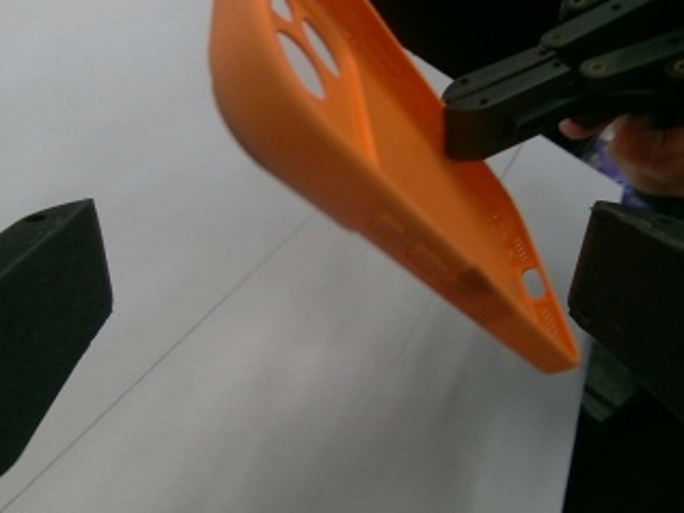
[request] the point at 80,93 or the point at 590,320 nearer to camera
[reply] the point at 590,320
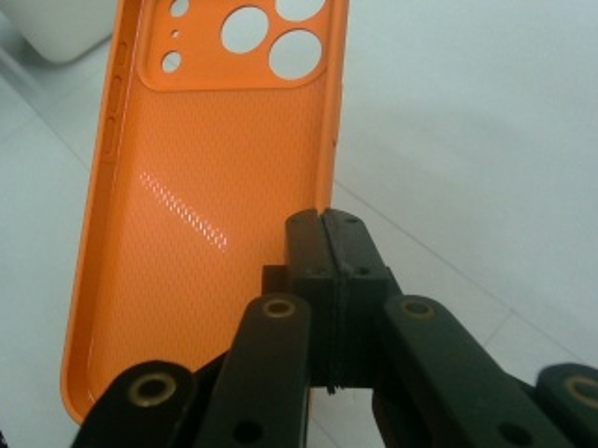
[request] the point at 43,340 or the point at 389,342 nearer to camera
[reply] the point at 389,342
